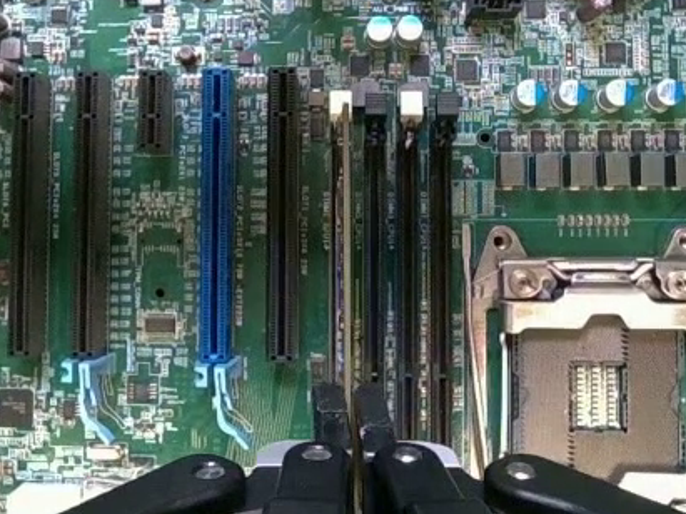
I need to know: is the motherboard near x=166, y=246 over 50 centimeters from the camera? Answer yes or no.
No.
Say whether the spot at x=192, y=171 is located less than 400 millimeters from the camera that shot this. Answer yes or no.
Yes.
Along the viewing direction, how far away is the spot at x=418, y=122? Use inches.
It's about 7.6 inches away.
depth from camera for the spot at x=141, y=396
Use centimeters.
About 20.8 centimeters.
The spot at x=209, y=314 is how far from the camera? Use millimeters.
It's 199 millimeters away.
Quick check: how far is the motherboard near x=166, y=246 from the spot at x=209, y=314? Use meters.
It comes to 0.028 meters.
